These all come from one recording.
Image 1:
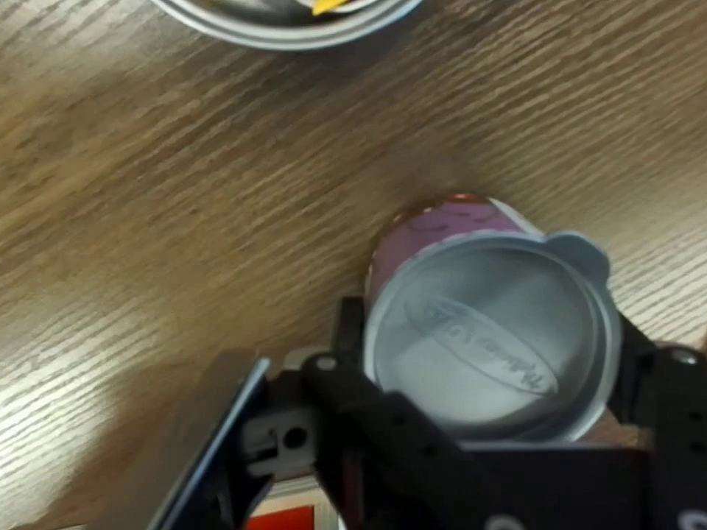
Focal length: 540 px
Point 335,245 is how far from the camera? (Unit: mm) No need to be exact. 196
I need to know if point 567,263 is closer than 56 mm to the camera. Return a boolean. false
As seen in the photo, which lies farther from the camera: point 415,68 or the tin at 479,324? point 415,68
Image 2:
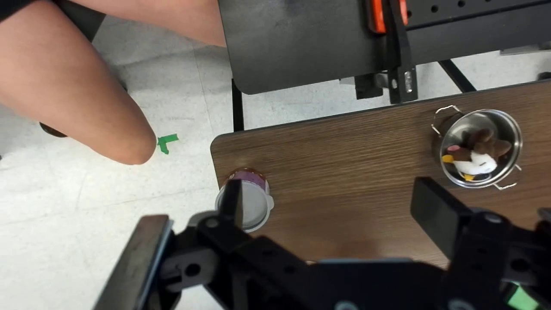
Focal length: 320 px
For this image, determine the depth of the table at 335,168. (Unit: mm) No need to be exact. 430
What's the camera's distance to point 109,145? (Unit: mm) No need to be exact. 668
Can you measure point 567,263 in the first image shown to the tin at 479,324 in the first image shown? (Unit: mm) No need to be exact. 28
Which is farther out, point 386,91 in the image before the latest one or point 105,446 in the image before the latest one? point 105,446 in the image before the latest one
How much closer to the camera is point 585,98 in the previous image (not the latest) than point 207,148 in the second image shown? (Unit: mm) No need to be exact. 931
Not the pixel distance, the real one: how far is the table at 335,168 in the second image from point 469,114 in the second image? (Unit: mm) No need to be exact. 173
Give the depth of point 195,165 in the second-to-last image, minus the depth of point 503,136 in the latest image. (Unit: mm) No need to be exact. -202
